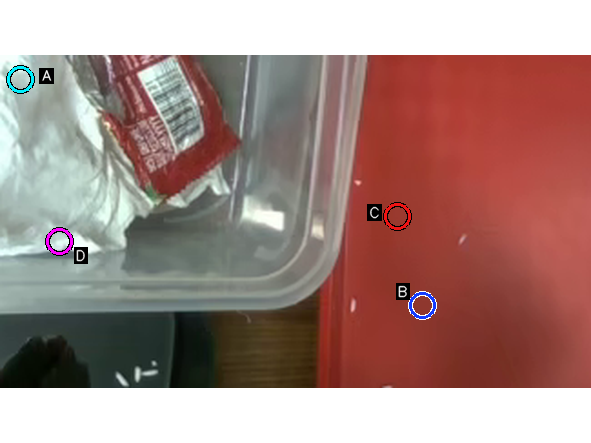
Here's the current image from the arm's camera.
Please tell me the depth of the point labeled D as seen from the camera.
18.7cm
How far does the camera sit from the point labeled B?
28.3cm
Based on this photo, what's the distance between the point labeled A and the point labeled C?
16.5cm
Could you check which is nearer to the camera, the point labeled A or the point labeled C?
the point labeled A
